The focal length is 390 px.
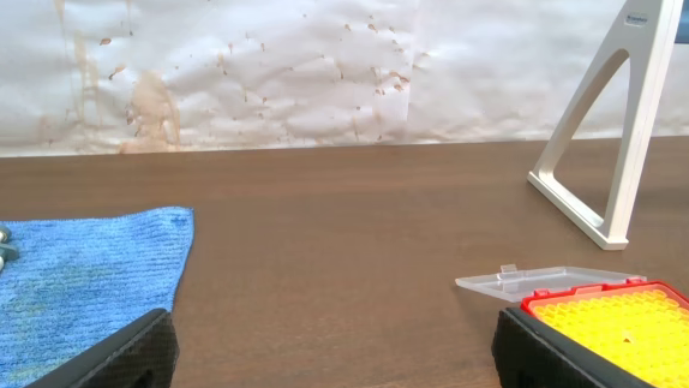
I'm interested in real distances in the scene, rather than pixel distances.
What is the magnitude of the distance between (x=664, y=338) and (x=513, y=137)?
1.667 feet

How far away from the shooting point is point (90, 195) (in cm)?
45.4

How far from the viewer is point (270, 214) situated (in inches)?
17.81

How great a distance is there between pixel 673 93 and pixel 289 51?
0.722m

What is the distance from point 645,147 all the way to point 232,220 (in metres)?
0.436

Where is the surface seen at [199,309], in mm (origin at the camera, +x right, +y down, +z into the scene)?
(-121, 96, 320)

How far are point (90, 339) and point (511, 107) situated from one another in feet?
2.239

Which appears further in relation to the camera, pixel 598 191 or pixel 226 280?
pixel 598 191

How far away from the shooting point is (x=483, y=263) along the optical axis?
404mm

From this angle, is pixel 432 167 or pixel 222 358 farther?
pixel 432 167

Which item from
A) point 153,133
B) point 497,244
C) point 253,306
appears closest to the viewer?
point 253,306

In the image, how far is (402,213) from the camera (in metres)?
0.474

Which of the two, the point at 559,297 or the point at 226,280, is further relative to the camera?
the point at 226,280

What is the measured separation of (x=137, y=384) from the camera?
0.083 meters

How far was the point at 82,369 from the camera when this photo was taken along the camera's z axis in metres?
0.068

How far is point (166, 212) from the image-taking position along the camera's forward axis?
1.376 feet

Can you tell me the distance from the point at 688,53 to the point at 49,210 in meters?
1.028

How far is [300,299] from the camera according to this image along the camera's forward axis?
1.115 ft

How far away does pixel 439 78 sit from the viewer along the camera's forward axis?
63.3 cm

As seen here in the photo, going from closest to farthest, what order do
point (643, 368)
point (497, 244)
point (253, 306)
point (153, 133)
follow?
point (643, 368)
point (253, 306)
point (497, 244)
point (153, 133)

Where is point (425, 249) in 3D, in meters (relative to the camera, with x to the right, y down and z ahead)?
(0.085, 0.058, 0.417)

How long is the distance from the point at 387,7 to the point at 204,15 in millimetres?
258

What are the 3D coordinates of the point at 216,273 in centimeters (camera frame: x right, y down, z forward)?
(-12.0, 7.4, 35.9)
